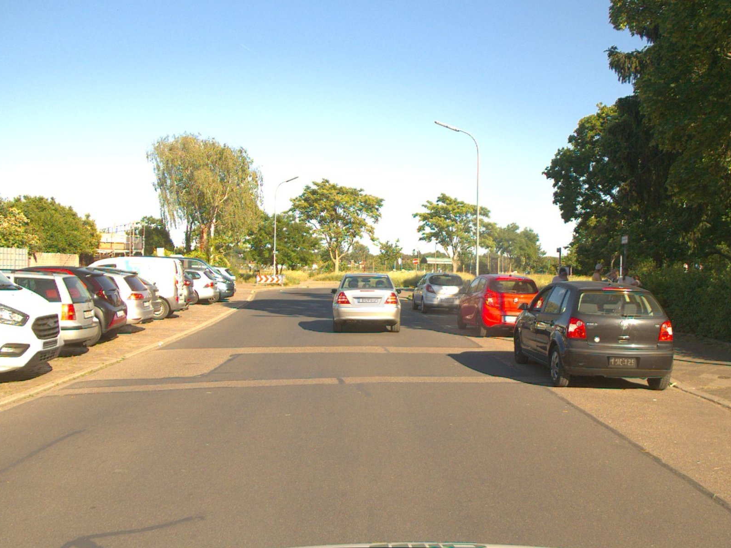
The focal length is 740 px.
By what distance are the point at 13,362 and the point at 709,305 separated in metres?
13.8

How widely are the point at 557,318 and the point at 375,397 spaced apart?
3068 millimetres

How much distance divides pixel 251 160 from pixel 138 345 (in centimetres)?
5139

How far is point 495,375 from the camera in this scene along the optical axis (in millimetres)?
11456

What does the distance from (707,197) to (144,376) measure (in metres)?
13.2

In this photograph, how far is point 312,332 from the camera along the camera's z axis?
62.6ft

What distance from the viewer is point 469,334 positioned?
61.2 feet

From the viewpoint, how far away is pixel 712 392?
33.5ft

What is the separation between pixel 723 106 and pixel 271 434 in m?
14.8

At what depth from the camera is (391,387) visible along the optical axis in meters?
10.2

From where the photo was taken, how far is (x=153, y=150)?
68682 mm

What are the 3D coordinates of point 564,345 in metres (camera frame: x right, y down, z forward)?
(2.75, 0.95, 10.11)

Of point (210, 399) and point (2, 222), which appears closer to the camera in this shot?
point (210, 399)

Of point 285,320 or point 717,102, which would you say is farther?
point 285,320

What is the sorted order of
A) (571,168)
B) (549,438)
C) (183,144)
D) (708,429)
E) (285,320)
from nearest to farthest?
(549,438) → (708,429) → (285,320) → (571,168) → (183,144)

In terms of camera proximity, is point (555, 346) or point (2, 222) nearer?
point (555, 346)

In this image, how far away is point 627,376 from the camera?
9.84 meters

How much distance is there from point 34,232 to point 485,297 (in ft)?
67.7

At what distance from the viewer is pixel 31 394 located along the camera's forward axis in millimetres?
10030

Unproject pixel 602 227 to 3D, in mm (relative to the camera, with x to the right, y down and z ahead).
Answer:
(15933, -2975, 49077)

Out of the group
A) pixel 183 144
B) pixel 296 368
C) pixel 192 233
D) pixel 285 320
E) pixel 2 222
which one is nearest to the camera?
pixel 296 368

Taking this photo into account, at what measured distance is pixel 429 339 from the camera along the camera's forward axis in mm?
17314

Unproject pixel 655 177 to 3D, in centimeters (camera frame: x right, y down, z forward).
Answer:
(857, -272, 2153)
